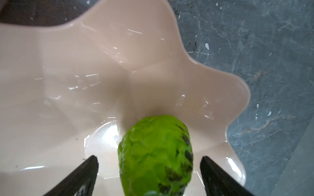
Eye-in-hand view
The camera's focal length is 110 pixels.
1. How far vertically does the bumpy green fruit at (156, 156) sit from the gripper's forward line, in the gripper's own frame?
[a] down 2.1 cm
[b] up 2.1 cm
b
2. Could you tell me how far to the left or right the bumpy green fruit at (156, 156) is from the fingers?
Right 0.5 cm
